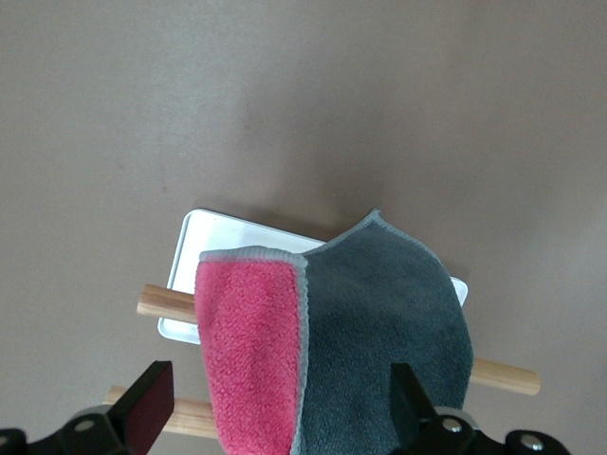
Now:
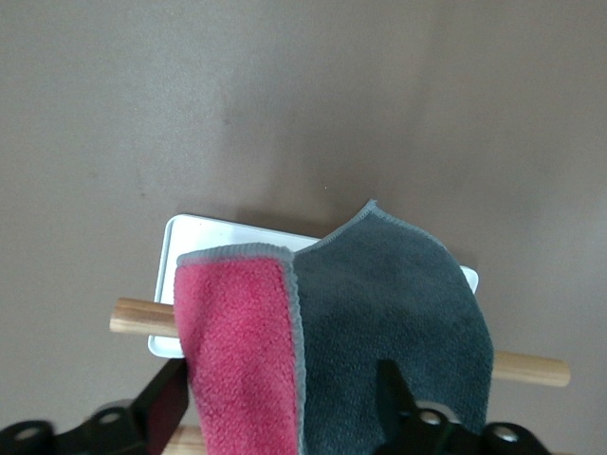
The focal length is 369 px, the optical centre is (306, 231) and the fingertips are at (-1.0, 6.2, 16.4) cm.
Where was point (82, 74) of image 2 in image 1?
[119, 73]
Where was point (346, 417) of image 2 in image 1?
[338, 405]
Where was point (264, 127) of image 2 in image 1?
[281, 134]
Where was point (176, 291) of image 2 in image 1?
[198, 283]
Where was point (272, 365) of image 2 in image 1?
[279, 355]
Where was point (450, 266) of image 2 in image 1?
[442, 278]
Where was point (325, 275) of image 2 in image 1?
[328, 277]
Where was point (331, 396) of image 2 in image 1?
[326, 386]
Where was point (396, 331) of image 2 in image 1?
[388, 333]
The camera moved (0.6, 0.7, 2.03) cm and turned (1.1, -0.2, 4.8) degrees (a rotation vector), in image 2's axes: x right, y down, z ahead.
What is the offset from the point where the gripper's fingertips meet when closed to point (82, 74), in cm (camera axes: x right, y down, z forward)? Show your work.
Match in image 1: (119, 73)
Lens distortion: small
Corrected for the turn = (119, 73) rotated by (-1.1, 0.2, -4.8) degrees = (110, 98)
Parallax in x = 110 - 82 = 28 px
Pixels from centre = 110 - 306 = -196 px
Depth = (focal length × move right - pixels from centre × move ahead) / parallax = (369 × 0.6 - (-196) × 2.03) / 28 = (221.4 - (-397.88)) / 28 = 619.28 / 28 = 22.1 cm
Right of the camera ≈ -13.6 cm
Down from the camera ≈ -9.5 cm
Offset = (right, down, depth) - fingertips = (-13.6, -9.5, 22.1) - (-1.0, 6.2, 16.4) = (-12.6, -15.7, 5.7) cm
Between the fingers? no
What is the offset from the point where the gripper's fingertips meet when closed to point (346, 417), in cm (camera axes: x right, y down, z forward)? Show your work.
Match in image 1: (338, 405)
Lens distortion: small
Corrected for the turn = (338, 405) rotated by (-1.1, 0.2, -4.8) degrees = (354, 410)
Parallax in x = 354 - 346 = 8 px, too small to triangulate
Depth by eye ≈ 15.1 cm
Right of the camera = (x - centre x) × depth / focal length = (346 - 306) × 15.1 / 369 = 1.6 cm
Down from the camera = (y - centre y) × depth / focal length = (417 - 231) × 15.1 / 369 = 7.6 cm
Offset = (right, down, depth) - fingertips = (1.6, 7.6, 15.1) - (-1.0, 6.2, 16.4) = (2.6, 1.4, -1.3) cm
Between the fingers? maybe
